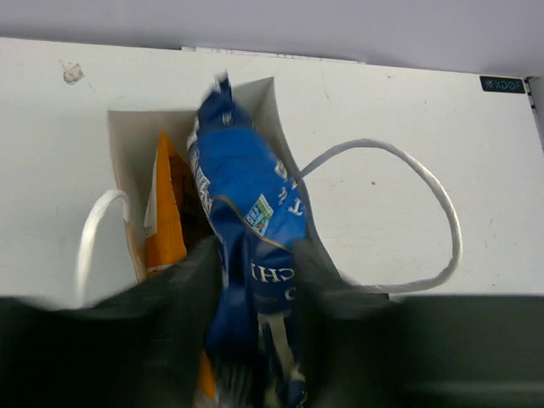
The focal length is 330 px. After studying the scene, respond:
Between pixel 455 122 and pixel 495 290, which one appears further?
pixel 455 122

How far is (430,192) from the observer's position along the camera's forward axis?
0.564 metres

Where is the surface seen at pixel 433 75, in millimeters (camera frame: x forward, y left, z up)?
(621, -317, 248)

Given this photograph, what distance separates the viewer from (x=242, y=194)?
0.482 ft

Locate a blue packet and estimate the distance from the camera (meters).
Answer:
(247, 195), 0.147 meters

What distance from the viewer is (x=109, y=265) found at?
0.420 m

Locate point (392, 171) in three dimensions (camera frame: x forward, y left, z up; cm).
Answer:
(55.2, -21.0, 6.0)

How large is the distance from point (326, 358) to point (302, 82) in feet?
1.791

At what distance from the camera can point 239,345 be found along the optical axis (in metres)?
0.125

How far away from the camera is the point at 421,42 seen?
55.1 cm

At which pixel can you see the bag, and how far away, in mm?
(128, 140), 203 mm

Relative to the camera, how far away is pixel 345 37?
0.528 m

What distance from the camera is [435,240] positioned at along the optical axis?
544 millimetres

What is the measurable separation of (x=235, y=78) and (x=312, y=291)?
0.493 m

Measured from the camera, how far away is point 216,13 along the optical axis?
1.501 feet

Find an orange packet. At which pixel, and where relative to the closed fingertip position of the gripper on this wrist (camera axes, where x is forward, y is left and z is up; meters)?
(166, 224), offset (0.056, 0.056, 0.006)

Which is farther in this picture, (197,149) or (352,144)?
(352,144)

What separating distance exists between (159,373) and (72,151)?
1.473 feet

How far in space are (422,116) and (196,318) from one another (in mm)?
607

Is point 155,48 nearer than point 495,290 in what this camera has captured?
Yes
